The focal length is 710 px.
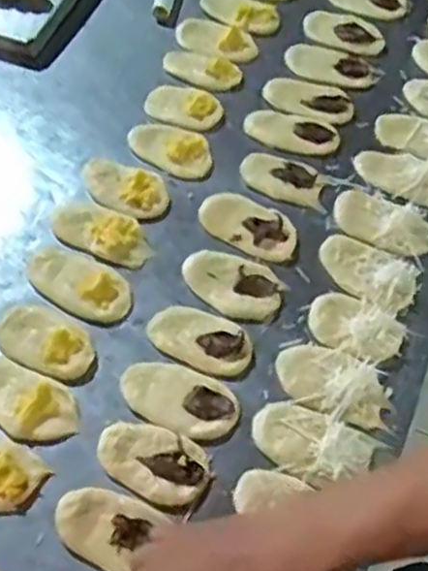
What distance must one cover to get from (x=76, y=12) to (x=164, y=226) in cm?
32.4

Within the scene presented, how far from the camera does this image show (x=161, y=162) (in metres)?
0.726

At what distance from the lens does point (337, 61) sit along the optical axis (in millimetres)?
828

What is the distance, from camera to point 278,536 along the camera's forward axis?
410 mm

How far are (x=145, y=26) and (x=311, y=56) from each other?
0.657 ft

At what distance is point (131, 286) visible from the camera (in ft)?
2.137

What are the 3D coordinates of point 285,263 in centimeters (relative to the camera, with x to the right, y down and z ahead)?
(6.7, -2.1, 67.3)

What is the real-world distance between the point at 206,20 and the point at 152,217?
12.04 inches

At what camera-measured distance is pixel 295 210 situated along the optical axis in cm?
70.4

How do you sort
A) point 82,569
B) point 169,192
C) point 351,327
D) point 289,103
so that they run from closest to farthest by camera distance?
point 82,569, point 351,327, point 169,192, point 289,103

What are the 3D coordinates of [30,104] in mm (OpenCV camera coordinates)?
(-201, -198, 772)

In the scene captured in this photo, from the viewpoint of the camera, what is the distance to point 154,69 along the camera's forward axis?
2.657ft

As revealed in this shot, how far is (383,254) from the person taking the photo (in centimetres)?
67.3

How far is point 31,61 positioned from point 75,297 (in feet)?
1.081

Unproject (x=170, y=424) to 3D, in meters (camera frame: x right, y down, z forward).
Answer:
(-0.036, 0.114, 0.576)

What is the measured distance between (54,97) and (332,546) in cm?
57.7

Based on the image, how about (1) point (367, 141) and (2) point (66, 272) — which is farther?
(1) point (367, 141)

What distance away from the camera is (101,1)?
0.857 m

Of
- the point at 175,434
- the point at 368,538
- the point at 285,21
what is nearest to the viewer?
the point at 368,538

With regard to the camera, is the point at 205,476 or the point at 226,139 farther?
the point at 226,139

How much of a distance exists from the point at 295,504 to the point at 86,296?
0.975ft

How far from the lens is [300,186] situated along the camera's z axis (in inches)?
28.09
